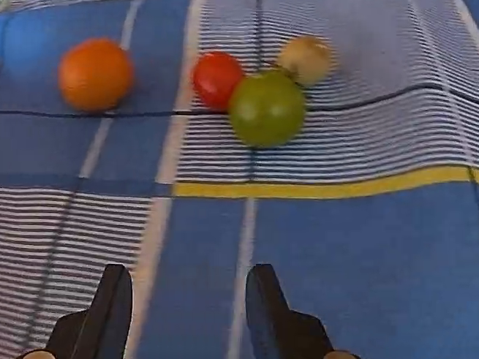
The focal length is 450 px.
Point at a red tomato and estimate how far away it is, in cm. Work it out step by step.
Position in the image: (219, 73)
Endpoints: (202, 102), (228, 53)
Apparent size = sqrt((228 - 202)**2 + (102 - 53)**2) = 55 px
Physical size ~ 2.7 cm
Depth = focal length * physical size / apparent size = 450 * 2.7 / 55 = 22.1 cm
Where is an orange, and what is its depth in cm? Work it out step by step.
Position in the image: (93, 70)
Endpoints: (67, 102), (121, 48)
Apparent size = sqrt((121 - 67)**2 + (102 - 48)**2) = 76 px
Physical size ~ 3.9 cm
Depth = focal length * physical size / apparent size = 450 * 3.9 / 76 = 23.1 cm
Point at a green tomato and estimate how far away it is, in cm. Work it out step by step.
Position in the image: (268, 106)
Endpoints: (230, 121), (304, 98)
Apparent size = sqrt((304 - 230)**2 + (121 - 98)**2) = 77 px
Physical size ~ 3.3 cm
Depth = focal length * physical size / apparent size = 450 * 3.3 / 77 = 19.3 cm
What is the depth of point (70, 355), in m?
0.08
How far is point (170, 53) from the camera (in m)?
0.24
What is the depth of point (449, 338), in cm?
12.2
